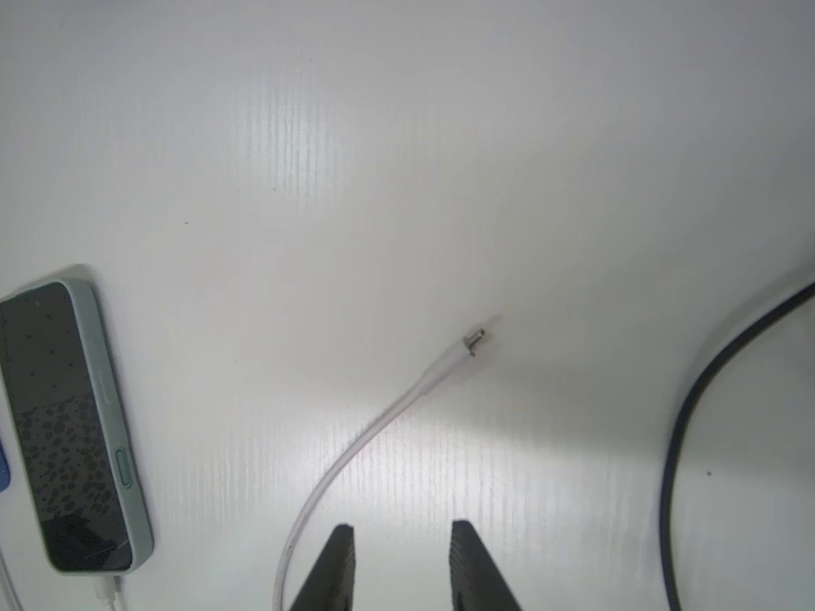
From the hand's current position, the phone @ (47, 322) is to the left.
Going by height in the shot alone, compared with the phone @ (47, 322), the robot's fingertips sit lower.
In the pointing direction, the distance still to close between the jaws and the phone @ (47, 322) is 12cm.
